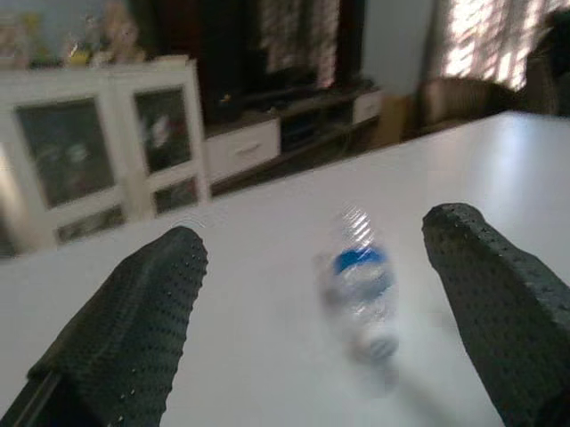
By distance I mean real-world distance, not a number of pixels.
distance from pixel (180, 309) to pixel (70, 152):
115.0 centimeters.
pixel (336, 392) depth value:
26.2 centimeters.
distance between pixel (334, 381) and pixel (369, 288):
9.2 centimeters.
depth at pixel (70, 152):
104.1 centimeters.
